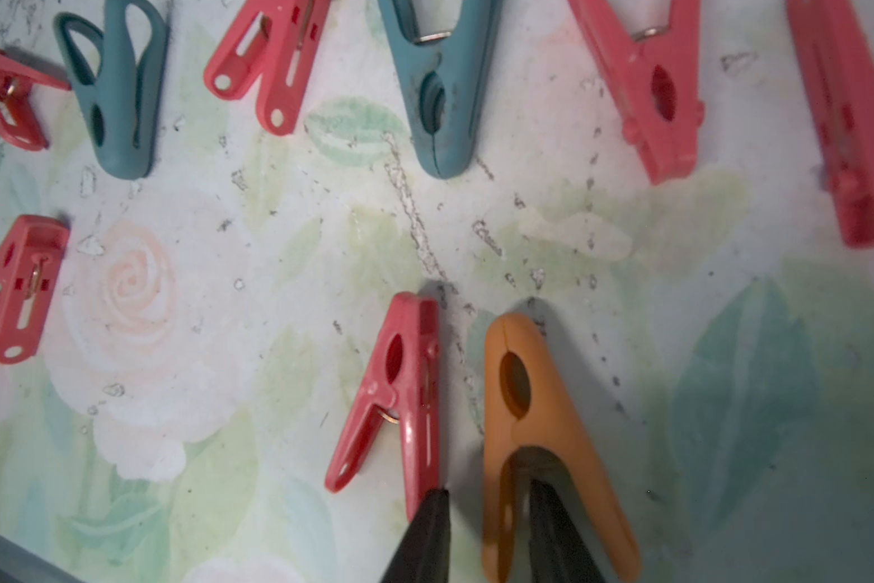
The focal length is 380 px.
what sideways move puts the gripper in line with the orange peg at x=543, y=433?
Right: 1.3 cm
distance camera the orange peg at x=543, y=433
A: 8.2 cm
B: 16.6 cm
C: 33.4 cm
A
